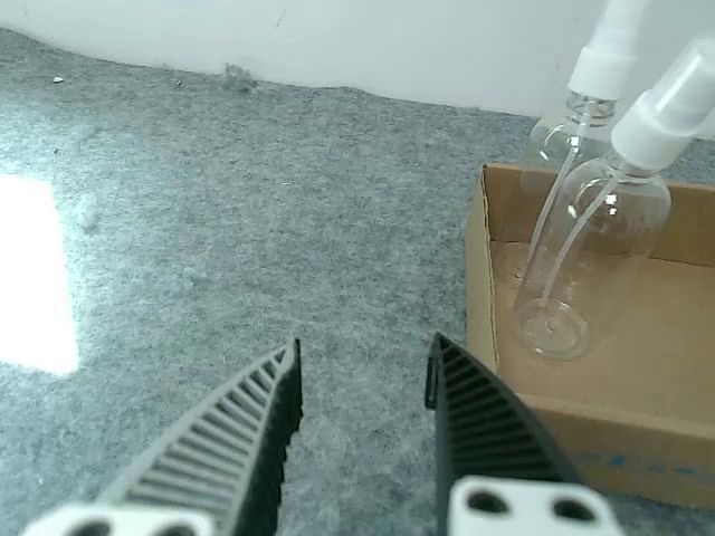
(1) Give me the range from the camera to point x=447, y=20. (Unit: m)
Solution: 0.397
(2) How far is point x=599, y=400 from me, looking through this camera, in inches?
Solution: 9.2
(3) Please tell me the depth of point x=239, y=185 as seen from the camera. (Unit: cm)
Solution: 34.5
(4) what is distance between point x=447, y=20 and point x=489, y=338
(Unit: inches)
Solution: 11.8
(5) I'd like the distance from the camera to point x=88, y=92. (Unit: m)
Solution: 0.430
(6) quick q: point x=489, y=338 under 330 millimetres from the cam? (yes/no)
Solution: Yes.
